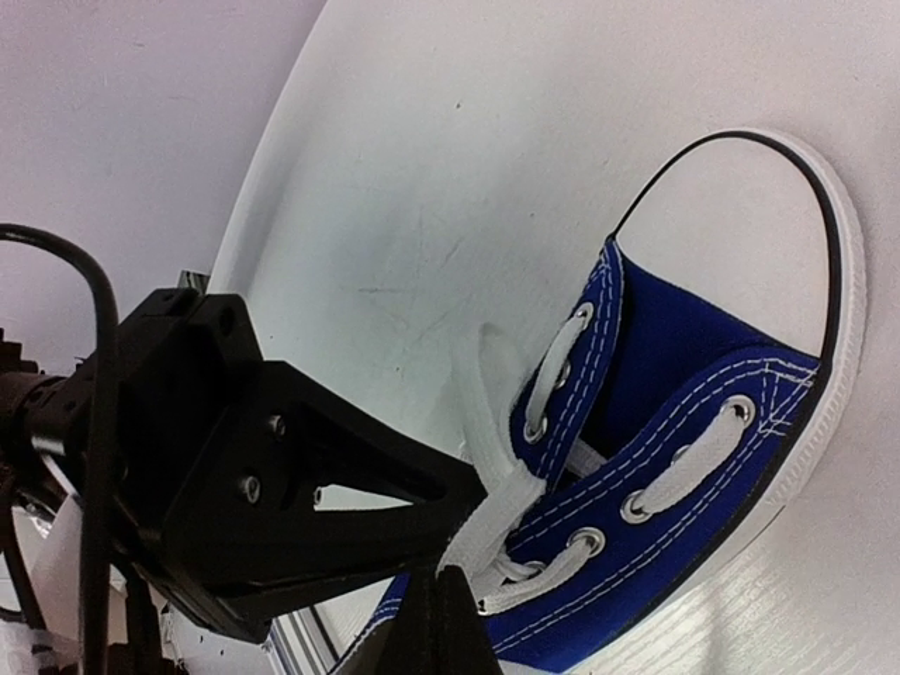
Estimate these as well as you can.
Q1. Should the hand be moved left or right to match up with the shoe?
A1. right

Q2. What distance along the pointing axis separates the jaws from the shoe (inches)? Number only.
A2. 1.0

